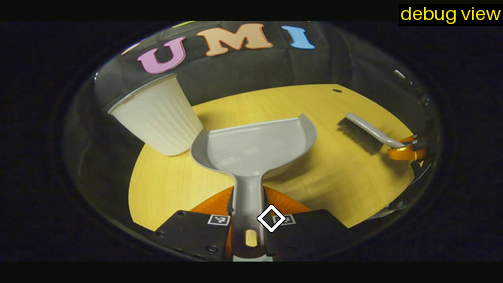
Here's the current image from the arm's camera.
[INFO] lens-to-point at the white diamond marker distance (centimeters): 6.8
